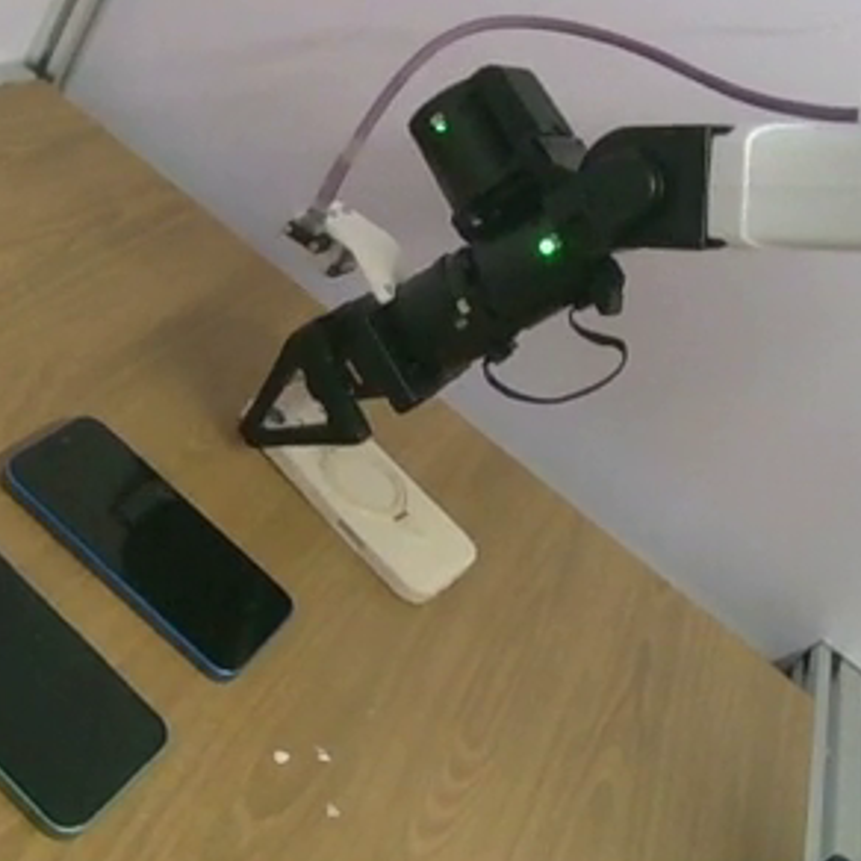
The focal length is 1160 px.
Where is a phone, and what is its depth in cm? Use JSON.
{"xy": [95, 493], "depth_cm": 55.5}
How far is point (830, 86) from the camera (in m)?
0.711
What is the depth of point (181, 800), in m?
0.464
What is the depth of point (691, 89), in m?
0.743
